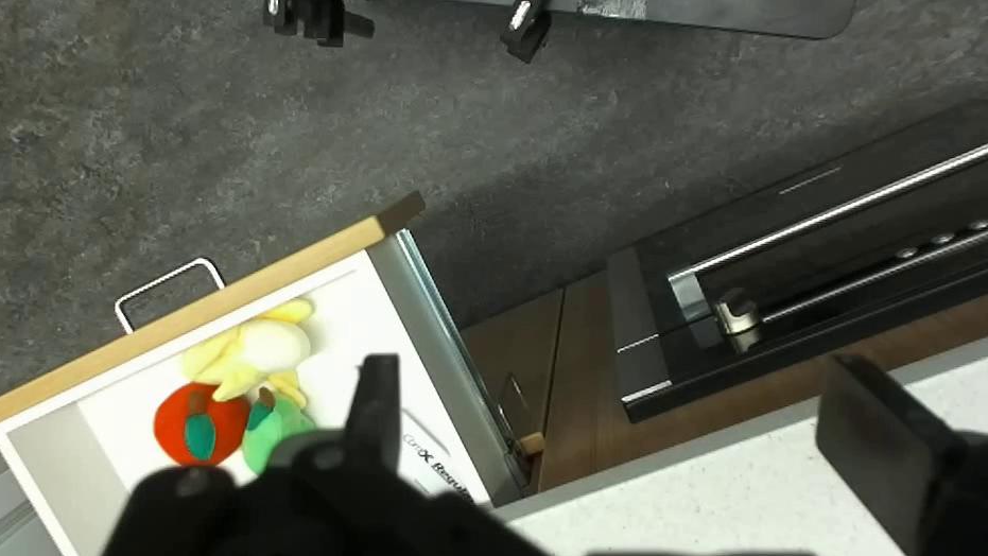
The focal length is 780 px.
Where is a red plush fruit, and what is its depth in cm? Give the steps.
Location: (228, 413)
Edge pixels: (156, 411), (241, 439)
Size in the image = √((241 − 156)² + (439 − 411)²) = 89 px
Real size ≈ 8.0 cm
Depth = focal length × real size ÷ size in the image = 780 × 8.0 ÷ 89 = 70.1 cm
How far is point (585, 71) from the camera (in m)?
1.288
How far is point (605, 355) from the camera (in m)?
0.835
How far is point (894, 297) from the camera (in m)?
0.612
